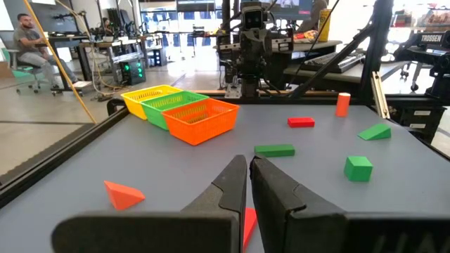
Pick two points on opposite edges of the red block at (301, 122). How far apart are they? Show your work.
True size ≈ 6.5 cm
Opposite edges: (287, 122), (314, 122)
Size in the image = 314 - 287 = 27 px
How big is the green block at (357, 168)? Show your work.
True size ≈ 3.8 cm
Opposite edges: (357, 180), (359, 156)
Size in the image = √((359 - 357)² + (180 - 156)²) = 24 px
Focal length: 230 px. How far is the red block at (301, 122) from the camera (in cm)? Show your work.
Depth = focal length × true size / size in the image = 230 × 6.5 / 27 = 55.4 cm
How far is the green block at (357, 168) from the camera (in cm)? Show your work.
Depth = focal length × true size / size in the image = 230 × 3.8 / 24 = 36.4 cm
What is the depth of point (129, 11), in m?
3.946
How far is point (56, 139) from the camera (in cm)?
243.0
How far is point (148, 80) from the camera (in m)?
3.898
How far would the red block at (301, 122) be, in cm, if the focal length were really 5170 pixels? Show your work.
Depth = focal length × true size / size in the image = 5170 × 6.5 / 27 = 1244.6 cm
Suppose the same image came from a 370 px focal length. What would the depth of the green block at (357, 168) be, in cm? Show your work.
Depth = focal length × true size / size in the image = 370 × 3.8 / 24 = 58.6 cm
